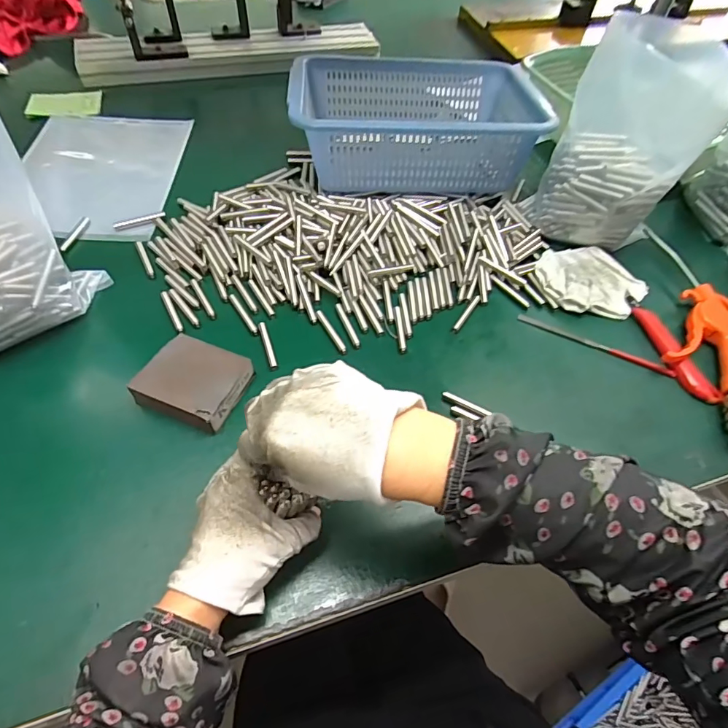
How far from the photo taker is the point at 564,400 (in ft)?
1.417

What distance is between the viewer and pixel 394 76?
0.685 metres

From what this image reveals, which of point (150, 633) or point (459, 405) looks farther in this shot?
point (459, 405)

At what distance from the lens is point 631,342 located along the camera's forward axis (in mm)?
486

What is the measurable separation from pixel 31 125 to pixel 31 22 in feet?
1.060

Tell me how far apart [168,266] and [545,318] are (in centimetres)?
41.3

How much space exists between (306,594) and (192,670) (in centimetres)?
9.1

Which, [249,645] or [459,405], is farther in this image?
[459,405]

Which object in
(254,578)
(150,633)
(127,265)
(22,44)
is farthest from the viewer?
(22,44)

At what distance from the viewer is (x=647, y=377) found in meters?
0.447

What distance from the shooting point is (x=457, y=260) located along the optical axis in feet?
1.753

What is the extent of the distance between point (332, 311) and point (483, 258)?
7.37 inches

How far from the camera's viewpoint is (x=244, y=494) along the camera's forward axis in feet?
0.984

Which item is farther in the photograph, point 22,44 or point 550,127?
point 22,44

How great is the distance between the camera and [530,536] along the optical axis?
0.233 metres

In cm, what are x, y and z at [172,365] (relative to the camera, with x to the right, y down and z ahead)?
(-16.7, 0.2, 41.0)

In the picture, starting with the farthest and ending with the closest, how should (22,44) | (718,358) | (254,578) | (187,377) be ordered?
(22,44), (718,358), (187,377), (254,578)

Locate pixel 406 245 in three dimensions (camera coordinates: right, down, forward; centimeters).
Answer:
(5.0, -13.6, 54.6)

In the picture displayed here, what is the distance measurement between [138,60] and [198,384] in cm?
65.4

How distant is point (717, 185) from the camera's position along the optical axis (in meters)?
0.569

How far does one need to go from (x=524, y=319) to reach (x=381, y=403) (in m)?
0.294

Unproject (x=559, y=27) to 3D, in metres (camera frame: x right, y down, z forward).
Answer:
(0.403, -0.690, 0.991)

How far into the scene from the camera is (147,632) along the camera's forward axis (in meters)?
0.251
